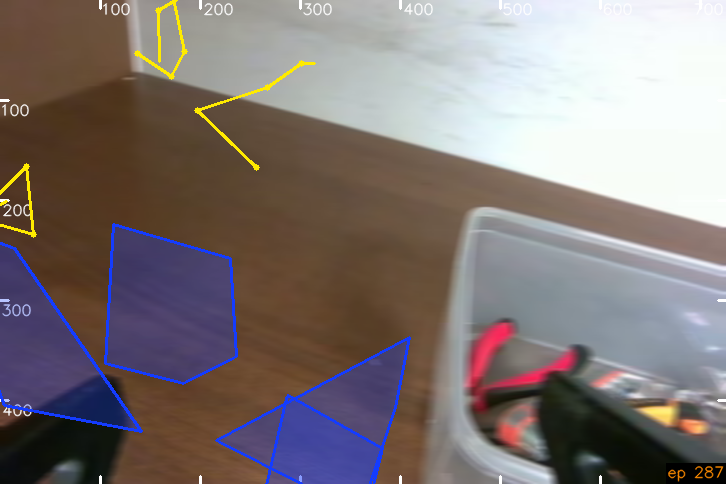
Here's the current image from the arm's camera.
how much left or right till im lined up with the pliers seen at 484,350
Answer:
Right by 10.7 cm.
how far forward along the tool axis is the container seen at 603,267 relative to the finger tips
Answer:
19.3 cm.
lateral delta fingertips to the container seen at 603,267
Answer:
Right by 18.7 cm.
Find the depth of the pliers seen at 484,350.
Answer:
31.1 cm.
